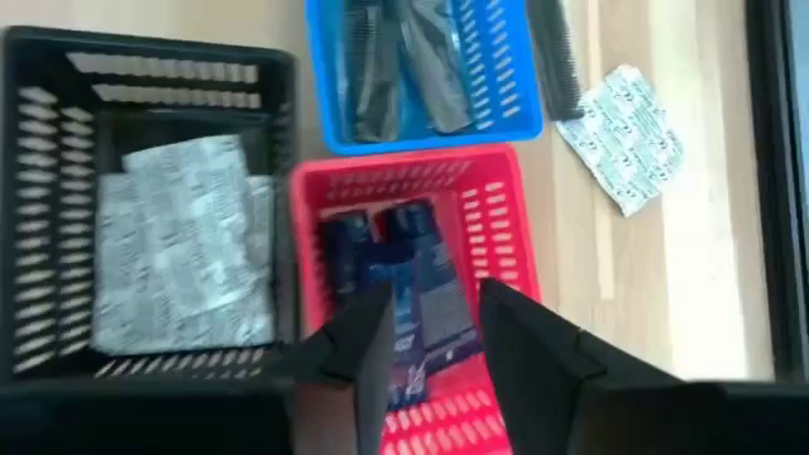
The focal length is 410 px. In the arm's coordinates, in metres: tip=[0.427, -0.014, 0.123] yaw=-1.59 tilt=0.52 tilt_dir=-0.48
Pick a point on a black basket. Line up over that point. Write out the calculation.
Black basket: at (51, 190)
Going straight down, the gripper lands at: (364, 279)
Error right in the image ≈ -0.142 m
Error up in the image ≈ 0.040 m
Image right, in the arm's axes = (cos(yaw), sin(yaw)) = (cos(-1.59), sin(-1.59)) = (-0.019, -1.000)
Image up, in the arm's axes = (-sin(yaw), cos(yaw)) = (1.000, -0.019)
Move = error right × image right + error up × image up = -0.142 × (-0.019, -1.000) + 0.040 × (1.000, -0.019) = (0.043, 0.141) m
New position = tip + move = (0.427, -0.014) + (0.043, 0.141) = (0.470, 0.127) m
Length of the move = √(0.043² + 0.141²) = 0.147 m
Lined up to begin with (within 0.02 m)? 0.147 ≥ 0.02, so no
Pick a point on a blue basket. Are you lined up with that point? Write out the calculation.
Blue basket: at (493, 76)
Going straight down, the gripper lands at: (364, 279)
Error right in the image ≈ 0.071 m
Error up in the image ≈ 0.118 m
Image right, in the arm's axes = (cos(yaw), sin(yaw)) = (cos(-1.59), sin(-1.59)) = (-0.019, -1.000)
Image up, in the arm's axes = (-sin(yaw), cos(yaw)) = (1.000, -0.019)
Move = error right × image right + error up × image up = 0.071 × (-0.019, -1.000) + 0.118 × (1.000, -0.019) = (0.117, -0.073) m
New position = tip + move = (0.427, -0.014) + (0.117, -0.073) = (0.544, -0.087) m
Length of the move = √(0.117² + (-0.073)²) = 0.138 m
Lined up (within 0.02 m)? 0.138 ≥ 0.02, so no
